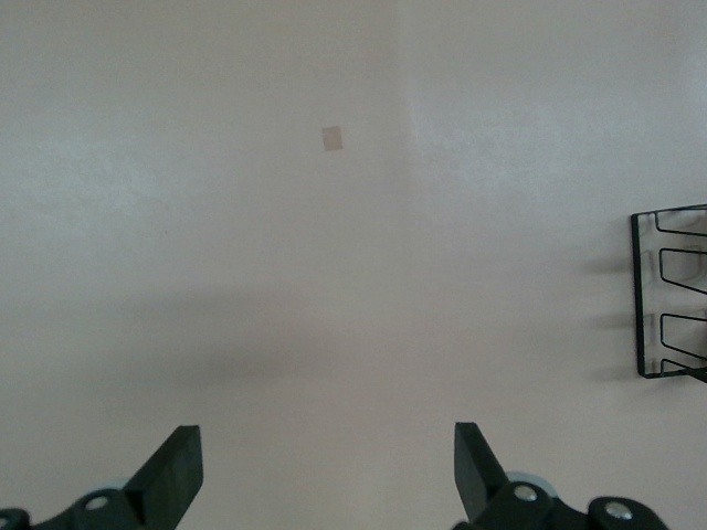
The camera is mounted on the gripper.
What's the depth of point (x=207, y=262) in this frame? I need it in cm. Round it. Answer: 57 cm.
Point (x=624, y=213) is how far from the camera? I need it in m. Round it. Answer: 0.56 m.
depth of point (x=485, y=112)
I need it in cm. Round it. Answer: 55 cm.
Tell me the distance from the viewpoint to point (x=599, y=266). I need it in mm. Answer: 571 mm.
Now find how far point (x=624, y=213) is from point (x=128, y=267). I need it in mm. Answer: 666 mm.
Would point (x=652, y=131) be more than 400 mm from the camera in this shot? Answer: Yes.
